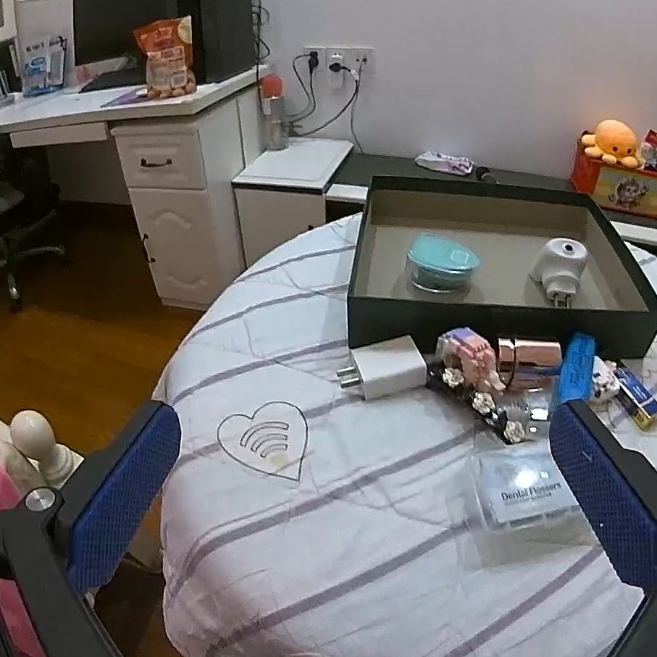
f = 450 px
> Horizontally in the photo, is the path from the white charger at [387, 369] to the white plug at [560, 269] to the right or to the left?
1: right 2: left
1: right
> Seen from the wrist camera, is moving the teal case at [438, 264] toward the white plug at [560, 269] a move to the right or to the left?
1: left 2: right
2: right
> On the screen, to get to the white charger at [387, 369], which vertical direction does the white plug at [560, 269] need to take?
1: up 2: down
2: down
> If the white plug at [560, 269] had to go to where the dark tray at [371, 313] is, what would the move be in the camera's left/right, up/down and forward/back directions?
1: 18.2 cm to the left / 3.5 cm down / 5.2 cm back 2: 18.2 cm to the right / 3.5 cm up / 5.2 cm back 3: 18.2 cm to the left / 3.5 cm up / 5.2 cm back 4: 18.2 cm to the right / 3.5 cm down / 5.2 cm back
1: 18.2 cm to the left / 3.5 cm down / 5.2 cm back
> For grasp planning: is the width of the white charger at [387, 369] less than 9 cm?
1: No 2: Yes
2: Yes
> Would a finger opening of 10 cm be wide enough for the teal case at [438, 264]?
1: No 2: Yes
2: Yes
